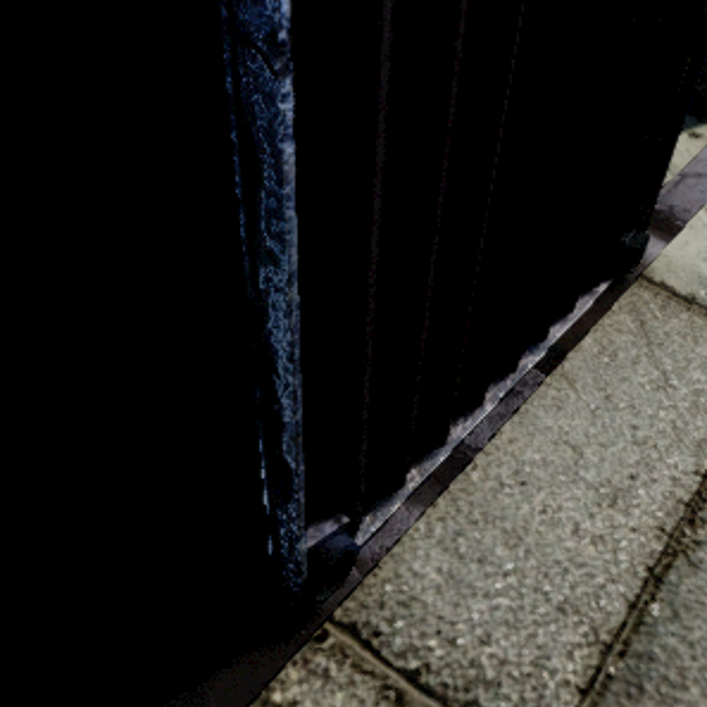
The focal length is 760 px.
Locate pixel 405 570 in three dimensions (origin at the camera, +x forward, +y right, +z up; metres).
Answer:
(4.69, 0.35, -1.34)

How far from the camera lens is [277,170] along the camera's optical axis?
8.21 feet

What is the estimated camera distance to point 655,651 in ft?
14.0

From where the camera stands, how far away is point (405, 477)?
4949 mm

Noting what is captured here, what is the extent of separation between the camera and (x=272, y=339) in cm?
306

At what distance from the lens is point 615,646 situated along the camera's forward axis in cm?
429

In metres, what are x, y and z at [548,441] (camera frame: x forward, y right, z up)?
(5.43, 1.45, -0.66)

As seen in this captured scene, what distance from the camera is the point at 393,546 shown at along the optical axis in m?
4.80

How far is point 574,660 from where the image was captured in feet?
13.9

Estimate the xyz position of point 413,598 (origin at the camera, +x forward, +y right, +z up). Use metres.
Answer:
(4.55, 0.38, -1.48)

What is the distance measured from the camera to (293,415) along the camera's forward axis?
129 inches

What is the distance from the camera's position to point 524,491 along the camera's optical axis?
16.7ft
